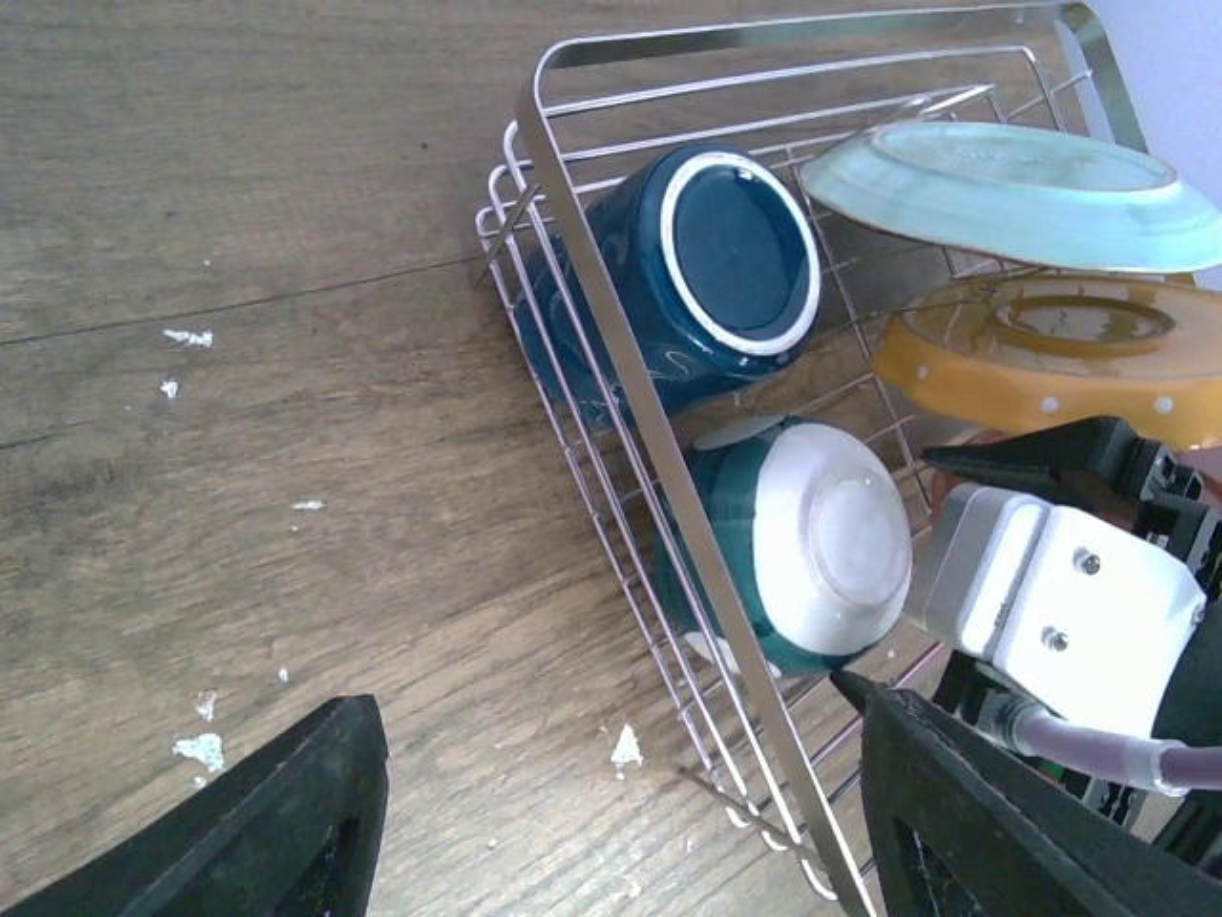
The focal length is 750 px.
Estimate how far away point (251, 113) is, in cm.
28.4
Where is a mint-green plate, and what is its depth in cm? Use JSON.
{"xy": [1012, 191], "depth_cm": 30.4}
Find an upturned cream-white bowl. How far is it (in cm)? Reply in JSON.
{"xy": [812, 545], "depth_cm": 26.9}
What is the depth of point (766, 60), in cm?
44.3
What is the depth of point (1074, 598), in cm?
17.9
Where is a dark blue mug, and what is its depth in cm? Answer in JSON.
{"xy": [697, 277], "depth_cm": 23.7}
